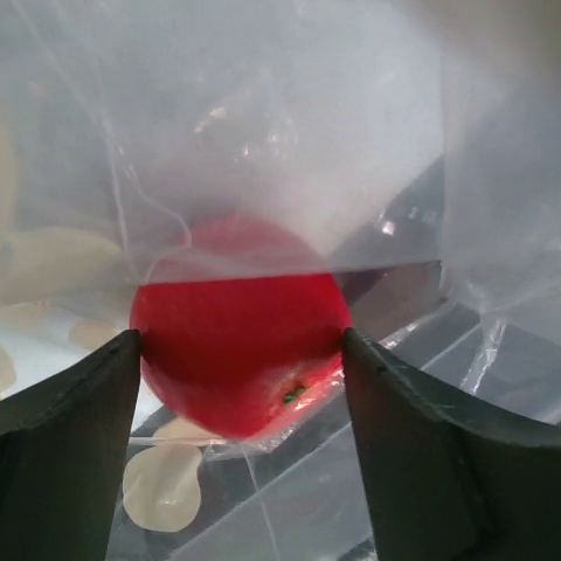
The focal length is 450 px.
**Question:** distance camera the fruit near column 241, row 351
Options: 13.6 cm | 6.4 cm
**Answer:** 13.6 cm

